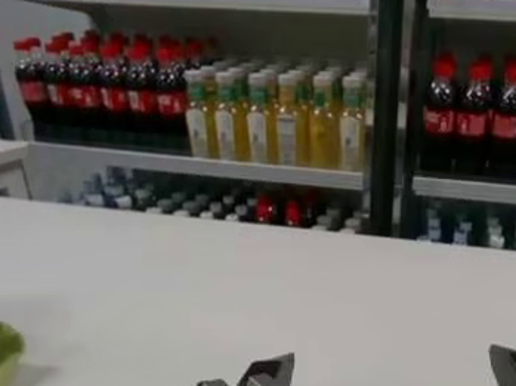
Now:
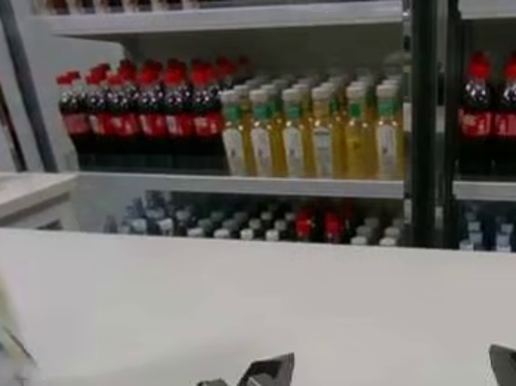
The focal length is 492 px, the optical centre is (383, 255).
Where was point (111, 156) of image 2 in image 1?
[69, 128]
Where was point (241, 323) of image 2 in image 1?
[177, 297]
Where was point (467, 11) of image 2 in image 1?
[436, 9]
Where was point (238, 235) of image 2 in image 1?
[199, 217]
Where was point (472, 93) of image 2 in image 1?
[436, 91]
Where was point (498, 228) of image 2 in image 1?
[457, 226]
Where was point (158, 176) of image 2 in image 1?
[119, 152]
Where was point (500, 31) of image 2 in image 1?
[470, 33]
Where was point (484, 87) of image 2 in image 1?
[448, 86]
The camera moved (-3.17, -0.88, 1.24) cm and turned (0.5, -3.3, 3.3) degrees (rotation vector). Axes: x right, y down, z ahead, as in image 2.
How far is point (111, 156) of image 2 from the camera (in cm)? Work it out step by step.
Match in image 1: (69, 128)
Lens distortion: small
Without the rotation = (69, 128) rotated by (-0.5, 3.3, -3.3) degrees = (102, 154)
Shift in x = 102 − 111 = -9 px, too small to triangulate
Estimated depth ≈ 121.2 cm
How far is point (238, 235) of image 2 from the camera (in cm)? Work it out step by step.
Match in image 1: (199, 217)
Lens distortion: small
Without the rotation = (199, 217) rotated by (-0.5, 3.3, -3.3) degrees = (229, 232)
Shift in x = 229 − 238 = -9 px, too small to triangulate
Estimated depth ≈ 126.5 cm
